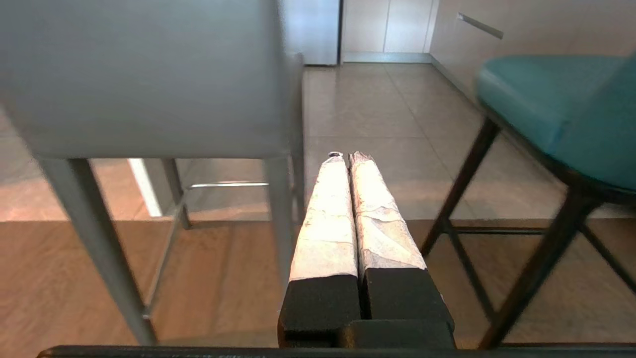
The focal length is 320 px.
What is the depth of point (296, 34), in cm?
236.3
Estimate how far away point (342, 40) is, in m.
2.476
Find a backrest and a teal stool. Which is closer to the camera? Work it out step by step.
Backrest: pixel (144, 78), depth ≈ 40.0 cm
Teal stool: pixel (555, 98), depth ≈ 49.7 cm
Compare the depths: 40.0 < 49.7
Closer: backrest
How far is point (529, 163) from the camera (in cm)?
145.9
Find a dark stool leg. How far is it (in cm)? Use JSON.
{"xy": [579, 205], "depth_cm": 48.1}
